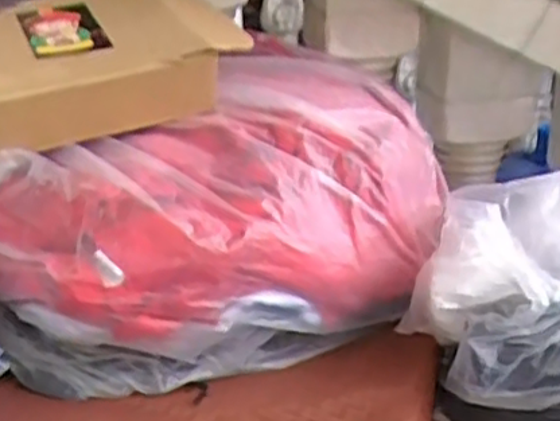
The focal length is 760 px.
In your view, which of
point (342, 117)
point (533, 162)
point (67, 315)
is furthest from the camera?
point (533, 162)

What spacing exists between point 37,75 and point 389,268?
410mm

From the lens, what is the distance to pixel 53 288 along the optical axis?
0.655 m

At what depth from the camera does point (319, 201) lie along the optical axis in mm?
763

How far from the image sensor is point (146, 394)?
74.7 centimetres

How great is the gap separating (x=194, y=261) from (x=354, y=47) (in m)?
0.551

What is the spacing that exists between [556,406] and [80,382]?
456mm

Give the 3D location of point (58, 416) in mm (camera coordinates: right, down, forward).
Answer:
(-215, 200, 720)

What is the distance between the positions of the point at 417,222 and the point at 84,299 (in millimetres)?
387

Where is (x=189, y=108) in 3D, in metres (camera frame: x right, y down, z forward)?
(-0.098, -0.110, 0.824)

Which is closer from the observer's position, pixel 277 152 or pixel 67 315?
pixel 67 315

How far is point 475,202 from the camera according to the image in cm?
79.3

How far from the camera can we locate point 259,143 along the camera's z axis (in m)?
0.779

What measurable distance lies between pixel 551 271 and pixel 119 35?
0.496 meters

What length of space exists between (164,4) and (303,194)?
303mm

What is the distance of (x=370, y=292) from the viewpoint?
817 millimetres

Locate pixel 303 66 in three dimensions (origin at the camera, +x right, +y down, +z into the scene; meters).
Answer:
(0.029, -0.178, 0.958)

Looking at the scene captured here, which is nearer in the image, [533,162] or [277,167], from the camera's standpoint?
[277,167]

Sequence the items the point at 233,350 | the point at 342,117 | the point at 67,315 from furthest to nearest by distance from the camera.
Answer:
the point at 342,117 > the point at 233,350 > the point at 67,315

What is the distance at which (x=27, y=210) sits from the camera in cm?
70.3

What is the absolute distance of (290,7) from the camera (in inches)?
85.21

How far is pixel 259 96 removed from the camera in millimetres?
848

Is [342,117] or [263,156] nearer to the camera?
[263,156]
